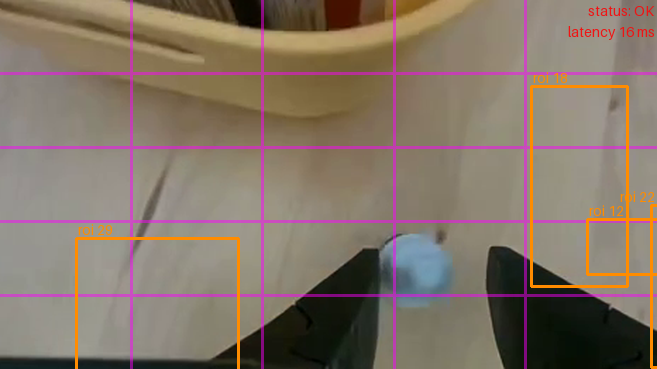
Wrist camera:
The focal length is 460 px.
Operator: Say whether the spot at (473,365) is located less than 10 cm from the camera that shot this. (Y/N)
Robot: N.
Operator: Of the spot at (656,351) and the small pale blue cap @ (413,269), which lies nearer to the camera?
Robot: spot at (656,351)
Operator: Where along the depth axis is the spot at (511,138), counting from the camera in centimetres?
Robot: 15
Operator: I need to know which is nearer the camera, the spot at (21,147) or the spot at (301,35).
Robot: spot at (301,35)
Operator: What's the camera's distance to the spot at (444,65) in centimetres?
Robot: 15
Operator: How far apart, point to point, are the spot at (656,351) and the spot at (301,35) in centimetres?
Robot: 7
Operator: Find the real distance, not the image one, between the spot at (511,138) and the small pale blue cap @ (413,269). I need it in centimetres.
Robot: 6
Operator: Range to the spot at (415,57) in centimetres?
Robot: 15
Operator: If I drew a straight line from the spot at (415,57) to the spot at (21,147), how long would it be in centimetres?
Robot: 12
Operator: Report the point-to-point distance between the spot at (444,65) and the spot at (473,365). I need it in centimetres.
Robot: 10
